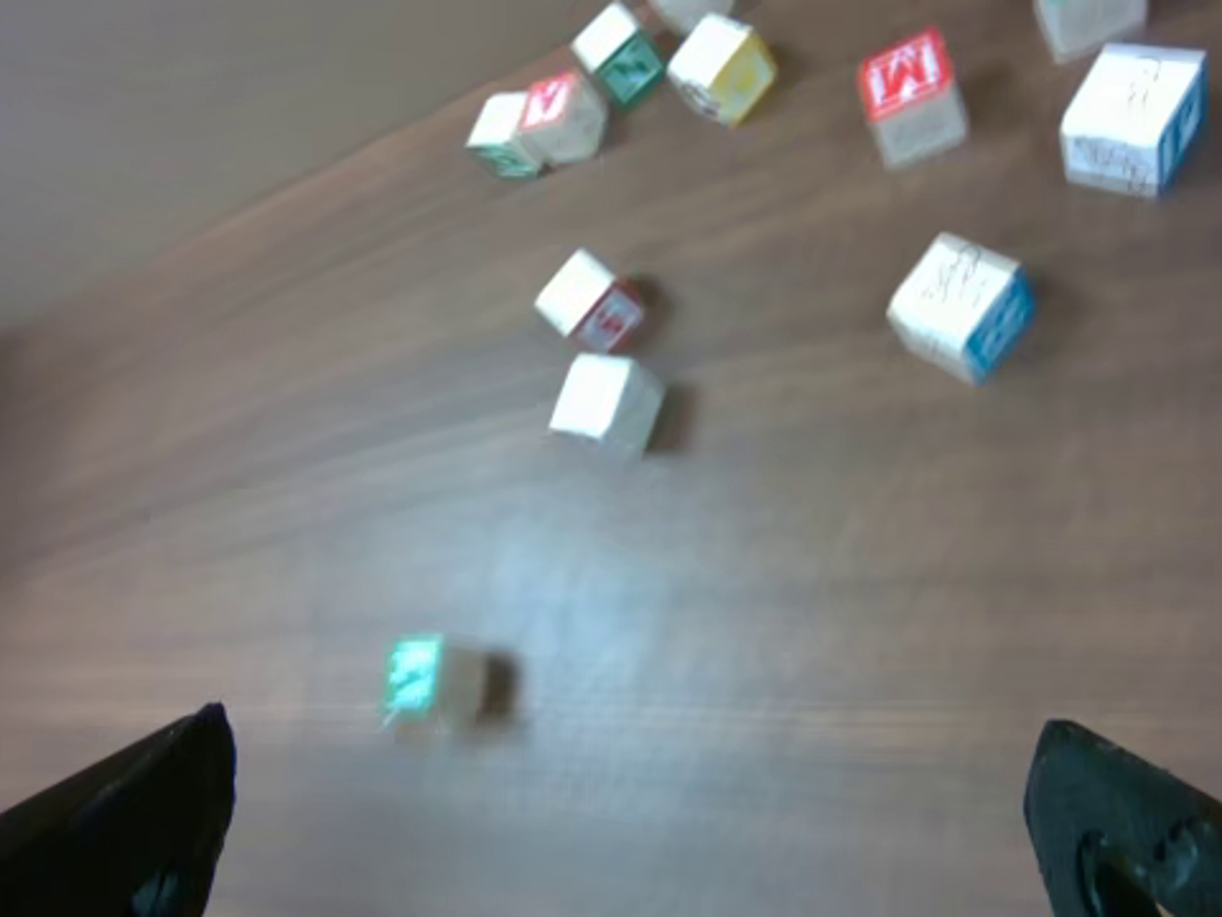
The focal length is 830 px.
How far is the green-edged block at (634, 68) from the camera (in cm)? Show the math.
Physical size ~ 3.0 cm
Opposite edges: (609, 90), (656, 50)
Apparent size = sqrt((656 - 609)**2 + (90 - 50)**2) = 62 px
Depth = focal length * physical size / apparent size = 830 * 3.0 / 62 = 40.2 cm
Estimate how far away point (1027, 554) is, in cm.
25.9
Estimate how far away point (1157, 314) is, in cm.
26.1
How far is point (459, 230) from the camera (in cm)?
47.2
